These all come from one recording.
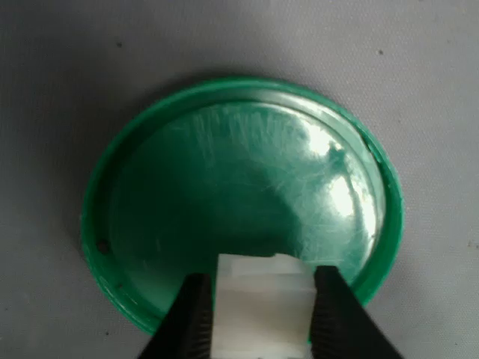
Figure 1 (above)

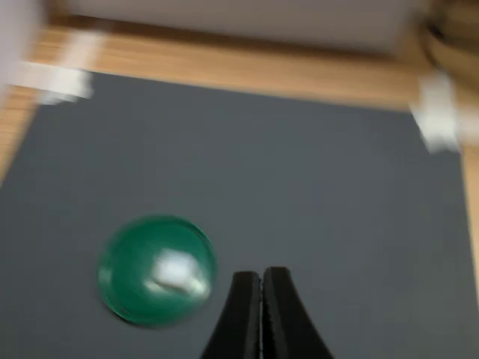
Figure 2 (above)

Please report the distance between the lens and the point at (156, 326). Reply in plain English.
Around 20.2 cm.
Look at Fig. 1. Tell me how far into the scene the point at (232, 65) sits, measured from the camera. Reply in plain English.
It's about 10.5 cm away.
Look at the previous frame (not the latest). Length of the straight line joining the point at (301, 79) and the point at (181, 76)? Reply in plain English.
Best guess: 7.2 cm.
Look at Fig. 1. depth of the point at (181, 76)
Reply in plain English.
10.3 cm, roughly.
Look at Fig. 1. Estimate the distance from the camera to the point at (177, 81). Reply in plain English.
It's about 10.3 cm away.
